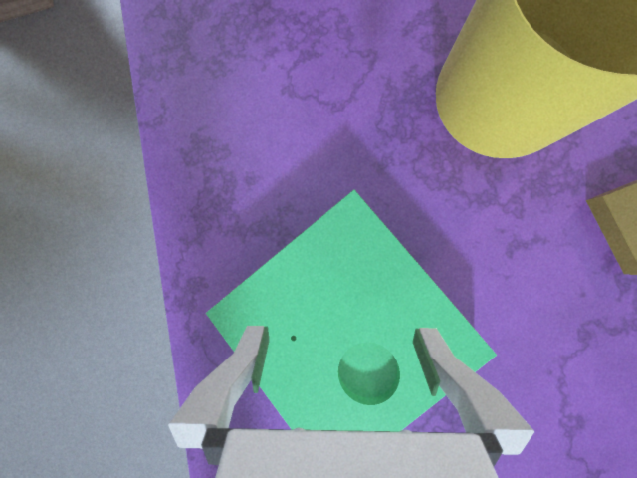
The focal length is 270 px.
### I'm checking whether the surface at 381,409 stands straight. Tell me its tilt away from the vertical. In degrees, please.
89°

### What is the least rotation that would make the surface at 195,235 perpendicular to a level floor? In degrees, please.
90°

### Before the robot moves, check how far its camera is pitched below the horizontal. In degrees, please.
84°

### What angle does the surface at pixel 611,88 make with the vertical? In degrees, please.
0°

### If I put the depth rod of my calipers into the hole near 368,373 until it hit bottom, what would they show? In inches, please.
0.5 inches

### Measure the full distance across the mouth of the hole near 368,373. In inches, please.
1.9 inches

